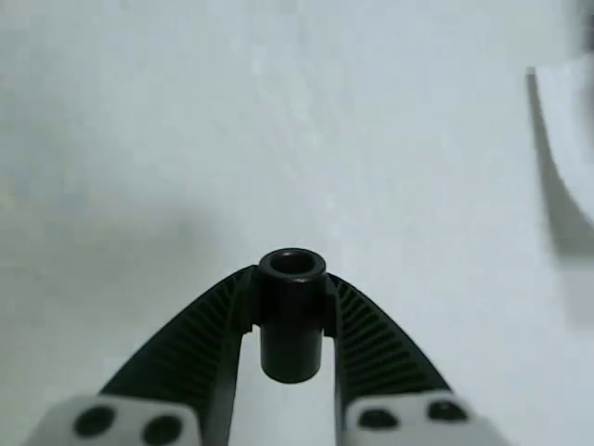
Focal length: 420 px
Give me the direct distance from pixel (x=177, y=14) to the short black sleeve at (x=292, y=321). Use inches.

approximately 6.1 inches

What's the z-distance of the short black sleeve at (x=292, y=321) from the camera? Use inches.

approximately 4.9 inches

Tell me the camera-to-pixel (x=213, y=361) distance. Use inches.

approximately 3.6 inches

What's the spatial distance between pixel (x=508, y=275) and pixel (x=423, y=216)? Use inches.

approximately 1.9 inches

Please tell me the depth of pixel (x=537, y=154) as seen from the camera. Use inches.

approximately 7.9 inches

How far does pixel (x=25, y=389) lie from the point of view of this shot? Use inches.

approximately 7.7 inches

